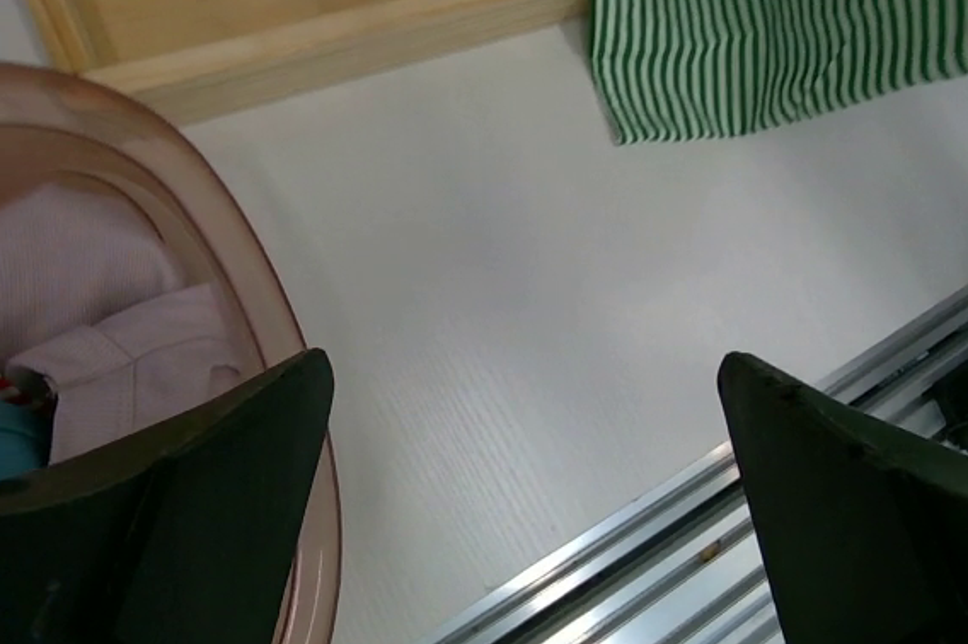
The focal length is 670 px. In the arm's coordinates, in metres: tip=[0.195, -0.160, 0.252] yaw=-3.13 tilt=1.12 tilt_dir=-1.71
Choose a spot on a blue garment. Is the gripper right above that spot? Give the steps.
Blue garment: pixel (19, 431)
Spot straight below the gripper: (406, 412)
Gap right in the picture ≈ -0.146 m
Gap up in the picture ≈ -0.015 m
Picture right, in the arm's axes = (cos(yaw), sin(yaw)) = (cos(-3.13), sin(-3.13)) = (-1.000, -0.012)
Picture up, in the arm's axes = (-sin(yaw), cos(yaw)) = (0.012, -1.000)
Move = gap right * picture right + gap up * picture up = -0.146 * (-1.000, -0.012) + (-0.015) * (0.012, -1.000) = (0.146, 0.017) m
New position = tip + move = (0.195, -0.160) + (0.146, 0.017) = (0.341, -0.143) m
Length of the move = sqrt(0.146^2 + 0.017^2) = 0.147 m
Lined up (within 0.02 m)? 0.147 >= 0.02, so no
